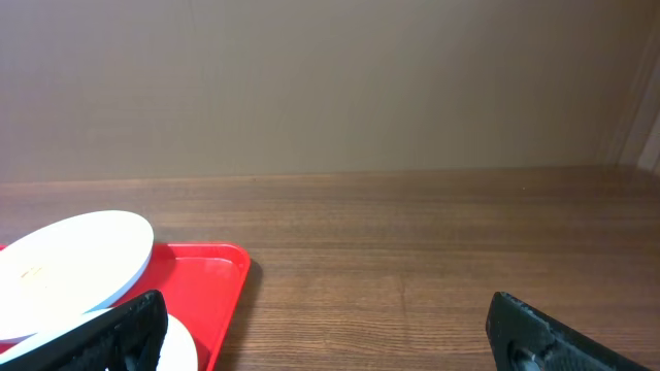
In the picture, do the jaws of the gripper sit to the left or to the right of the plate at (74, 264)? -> Right.
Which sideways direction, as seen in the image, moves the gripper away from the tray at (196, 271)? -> Right.
